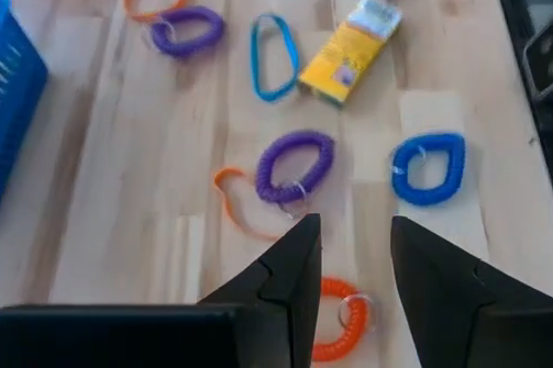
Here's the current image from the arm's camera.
sideways offset of the blue basket at [6, 64] from fingertips ... 20.6 centimeters to the left.
sideways offset of the yellow crayon box at [331, 76] from fingertips ... 0.4 centimeters to the left.
sideways offset of the purple coil at [274, 193] from fingertips ... 4.0 centimeters to the left.
Image-frame vertical shift to point the jaws at the blue basket at [6, 64] ... Up.
remaining stroke from the fingertips to the purple coil at [274, 193] ... 10.2 centimeters.
the blue basket at [6, 64] approach depth from the gripper tips ... 13.1 centimeters.
